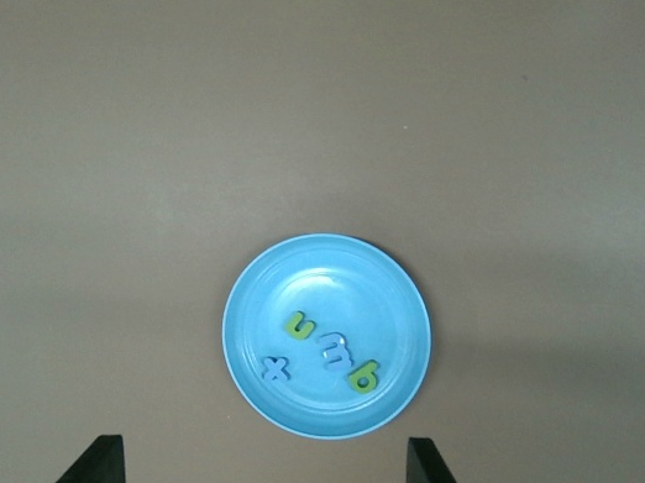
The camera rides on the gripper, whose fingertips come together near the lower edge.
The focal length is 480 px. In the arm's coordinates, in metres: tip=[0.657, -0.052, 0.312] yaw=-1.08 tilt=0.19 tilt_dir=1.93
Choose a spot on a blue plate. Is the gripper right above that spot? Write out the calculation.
Blue plate: pixel (392, 303)
Spot straight below the gripper: (346, 325)
Offset right in the image ~ 0.045 m
Offset up in the image ~ 0.022 m
Image right, in the arm's axes = (cos(yaw), sin(yaw)) = (cos(-1.08), sin(-1.08)) = (0.471, -0.882)
Image up, in the arm's axes = (-sin(yaw), cos(yaw)) = (0.882, 0.471)
Move = offset right * image right + offset up * image up = 0.045 * (0.471, -0.882) + 0.022 * (0.882, 0.471) = (0.041, -0.029) m
Goal = tip + move = (0.657, -0.052) + (0.041, -0.029) = (0.698, -0.081) m
Distance to move = sqrt(0.041**2 + (-0.029)**2) = 0.050 m
Lined up (within 0.02 m)? 0.050 >= 0.02, so no
